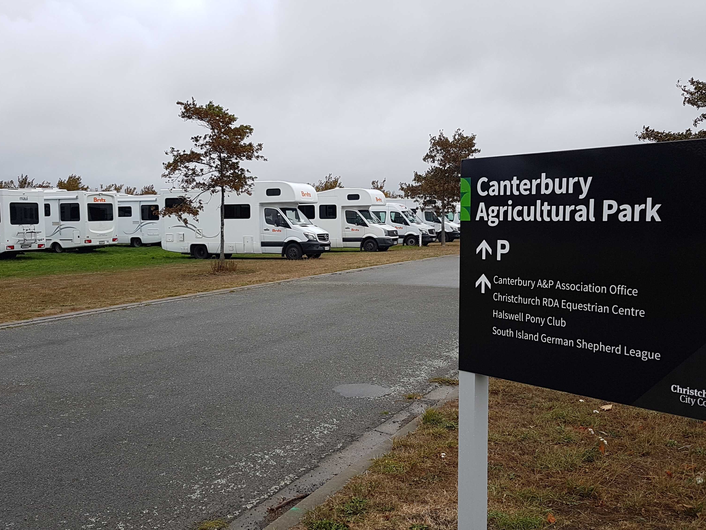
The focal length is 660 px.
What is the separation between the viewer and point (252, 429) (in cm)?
523

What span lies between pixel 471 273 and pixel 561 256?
0.47 meters

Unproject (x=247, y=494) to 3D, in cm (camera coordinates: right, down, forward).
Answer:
(-64, 139, 401)

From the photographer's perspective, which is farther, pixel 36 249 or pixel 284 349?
pixel 36 249

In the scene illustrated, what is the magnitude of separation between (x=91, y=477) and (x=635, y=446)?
366 centimetres

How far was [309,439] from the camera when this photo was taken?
5.01 m

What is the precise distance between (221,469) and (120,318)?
7.10 meters

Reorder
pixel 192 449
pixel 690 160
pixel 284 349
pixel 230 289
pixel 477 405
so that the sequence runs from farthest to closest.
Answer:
1. pixel 230 289
2. pixel 284 349
3. pixel 192 449
4. pixel 477 405
5. pixel 690 160

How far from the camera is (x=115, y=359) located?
25.6 ft

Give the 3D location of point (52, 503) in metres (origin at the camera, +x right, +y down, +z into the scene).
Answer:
(-1.76, 1.40, 3.90)

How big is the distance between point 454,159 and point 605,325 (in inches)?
1365

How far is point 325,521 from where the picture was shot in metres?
3.53

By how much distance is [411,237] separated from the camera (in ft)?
121

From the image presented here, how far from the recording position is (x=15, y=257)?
27.6 m

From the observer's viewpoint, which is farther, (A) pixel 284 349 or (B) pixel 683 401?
(A) pixel 284 349

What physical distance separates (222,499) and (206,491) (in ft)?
0.56

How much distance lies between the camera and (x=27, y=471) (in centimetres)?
438

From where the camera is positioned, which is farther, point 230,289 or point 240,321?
point 230,289

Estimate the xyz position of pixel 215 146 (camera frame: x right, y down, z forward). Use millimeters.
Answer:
(-3966, -3421, 19135)

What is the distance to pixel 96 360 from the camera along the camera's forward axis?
773 cm

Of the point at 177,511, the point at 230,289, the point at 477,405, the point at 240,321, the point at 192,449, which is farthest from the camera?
the point at 230,289

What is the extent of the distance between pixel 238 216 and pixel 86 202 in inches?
347

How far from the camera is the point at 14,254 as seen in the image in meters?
28.2
